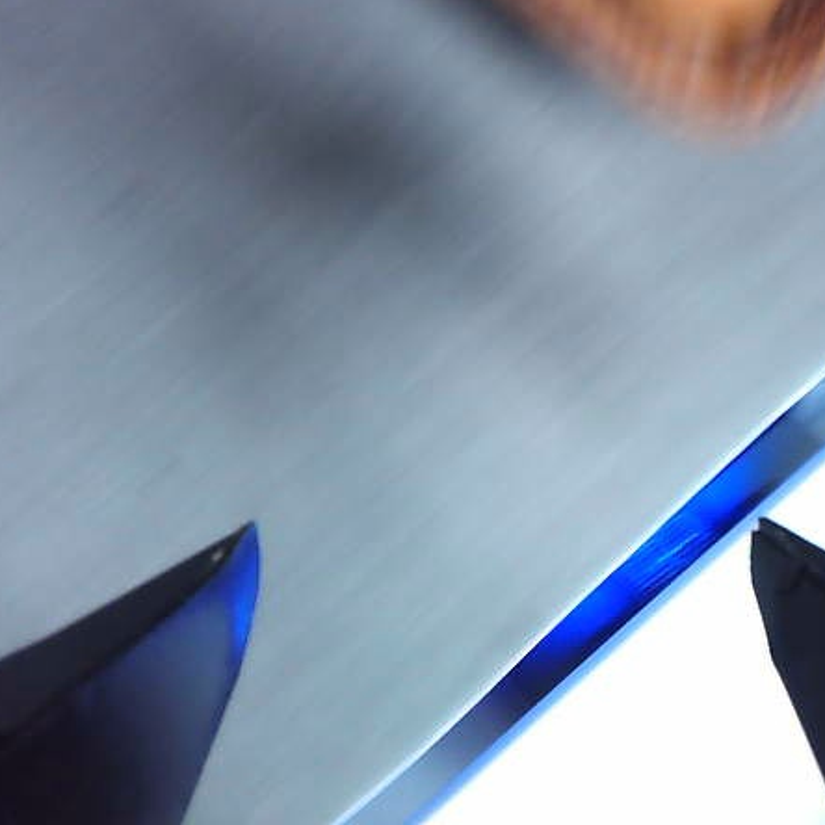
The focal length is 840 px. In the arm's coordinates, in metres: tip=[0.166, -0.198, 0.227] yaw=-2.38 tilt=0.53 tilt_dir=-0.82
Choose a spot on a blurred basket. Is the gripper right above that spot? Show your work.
Blurred basket: at (699, 28)
Where the gripper would land: (504, 533)
Offset right in the image ≈ 0.073 m
Offset up in the image ≈ 0.182 m
Image right, in the arm's axes = (cos(yaw), sin(yaw)) = (cos(-2.38), sin(-2.38)) = (-0.724, -0.690)
Image up, in the arm's axes = (-sin(yaw), cos(yaw)) = (0.690, -0.724)
Move = offset right × image right + offset up × image up = 0.073 × (-0.724, -0.690) + 0.182 × (0.690, -0.724) = (0.073, -0.182) m
Target = tip + move = (0.166, -0.198) + (0.073, -0.182) = (0.239, -0.380) m
Length of the move = √(0.073² + (-0.182)²) = 0.196 m
Lined up (within 0.02 m)? 0.196 ≥ 0.02, so no
